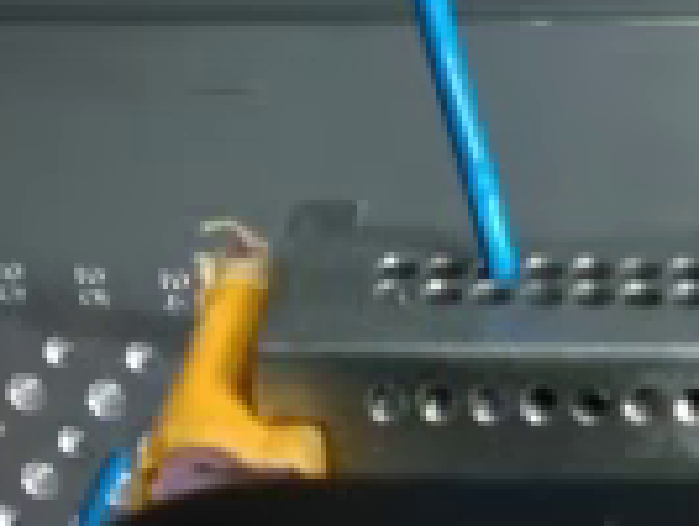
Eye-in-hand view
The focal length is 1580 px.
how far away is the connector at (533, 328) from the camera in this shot approx. 119 mm
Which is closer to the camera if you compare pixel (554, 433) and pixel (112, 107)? pixel (554, 433)
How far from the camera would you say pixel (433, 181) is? approx. 302 mm
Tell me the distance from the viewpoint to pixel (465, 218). approx. 301 mm
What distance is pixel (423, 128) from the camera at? approx. 300 mm
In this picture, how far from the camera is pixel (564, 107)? approx. 286 mm
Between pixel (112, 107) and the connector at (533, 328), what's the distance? approx. 224 mm
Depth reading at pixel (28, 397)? approx. 364 mm
